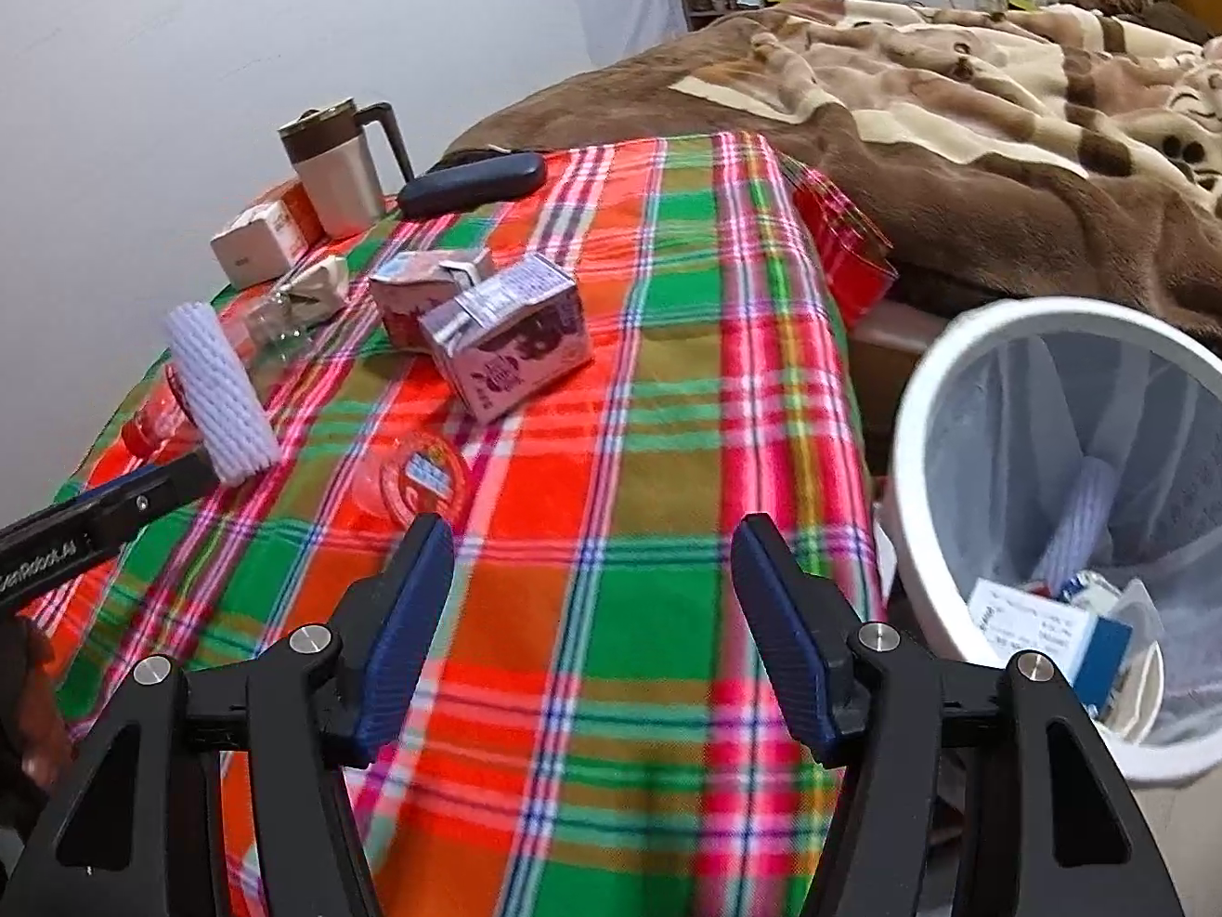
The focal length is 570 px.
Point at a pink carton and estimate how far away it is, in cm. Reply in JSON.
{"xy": [509, 335], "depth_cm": 25.4}
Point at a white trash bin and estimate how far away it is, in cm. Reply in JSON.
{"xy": [1025, 390], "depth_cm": 24.1}
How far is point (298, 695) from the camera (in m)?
0.062
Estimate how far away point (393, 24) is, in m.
1.135
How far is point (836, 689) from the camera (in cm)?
6.7
